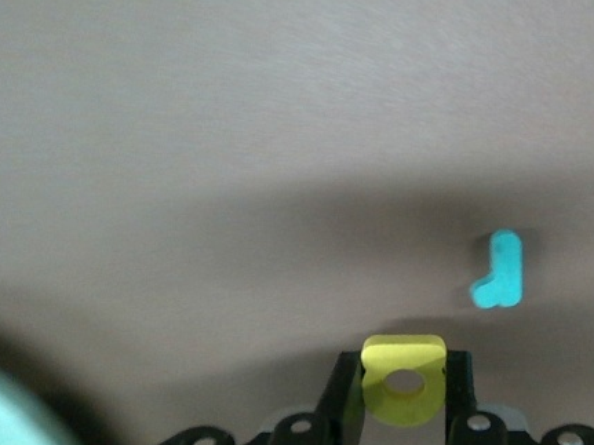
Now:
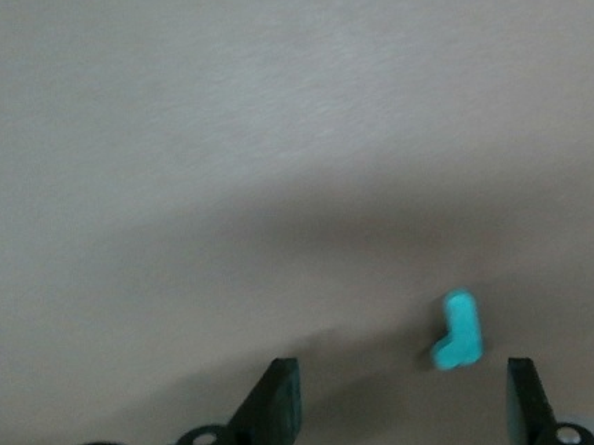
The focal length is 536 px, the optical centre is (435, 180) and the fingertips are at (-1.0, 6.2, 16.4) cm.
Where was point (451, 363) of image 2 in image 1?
[490, 302]
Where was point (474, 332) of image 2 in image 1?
[515, 276]
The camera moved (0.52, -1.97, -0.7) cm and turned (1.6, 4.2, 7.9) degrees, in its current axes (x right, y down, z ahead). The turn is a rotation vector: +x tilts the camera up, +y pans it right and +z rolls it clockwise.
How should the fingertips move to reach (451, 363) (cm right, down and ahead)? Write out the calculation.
In image 1: (490, 302)
Lens distortion: small
Corrected for the turn = (490, 302) rotated by (-1.6, -4.2, -7.9) degrees = (468, 311)
Parallax in y = 311 − 363 = -52 px
Pixels from centre = 311 − 180 = 131 px
Depth = (focal length × move down − pixels from centre × move ahead) / parallax = (536 × (-1.97) − 131 × (-0.7)) / (-52) = (-1055.92 − (-91.7)) / (-52) = -964.22 / (-52) = 18.5 cm
Right of the camera = (x − centre x) × depth / focal length = (451 − 435) × 18.5 / 536 = 0.6 cm
Down from the camera = (y − centre y) × depth / focal length = (363 − 180) × 18.5 / 536 = 6.3 cm
Offset = (right, down, depth) − fingertips = (0.6, 6.3, 18.5) − (-1.0, 6.2, 16.4) = (1.6, 0.1, 2.1) cm
Would closing now pinch that exact spot? no
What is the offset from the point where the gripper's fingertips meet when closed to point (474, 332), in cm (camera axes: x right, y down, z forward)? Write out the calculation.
In image 1: (515, 276)
Lens distortion: small
Corrected for the turn = (515, 276) rotated by (-1.6, -4.2, -7.9) degrees = (489, 281)
Parallax in y = 281 − 332 = -51 px
Pixels from centre = 281 − 180 = 101 px
Depth = (focal length × move down − pixels from centre × move ahead) / parallax = (536 × (-1.97) − 101 × (-0.7)) / (-51) = (-1055.92 − (-70.7)) / (-51) = -985.22 / (-51) = 19.3 cm
Right of the camera = (x − centre x) × depth / focal length = (474 − 435) × 19.3 / 536 = 1.4 cm
Down from the camera = (y − centre y) × depth / focal length = (332 − 180) × 19.3 / 536 = 5.5 cm
Offset = (right, down, depth) − fingertips = (1.4, 5.5, 19.3) − (-1.0, 6.2, 16.4) = (2.4, -0.7, 2.9) cm
Would closing now pinch that exact spot? no
